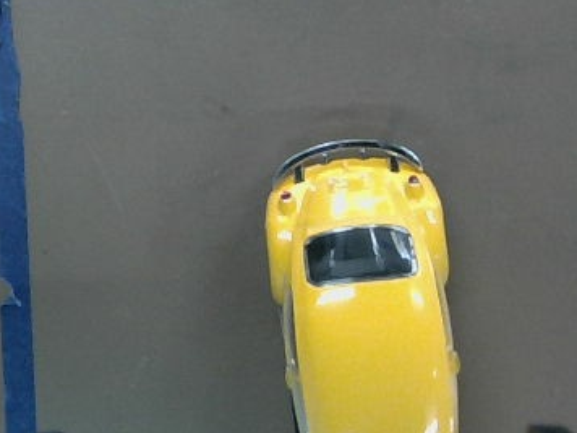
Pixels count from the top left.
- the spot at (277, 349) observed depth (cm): 23
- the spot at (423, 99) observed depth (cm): 22
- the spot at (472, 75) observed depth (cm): 21
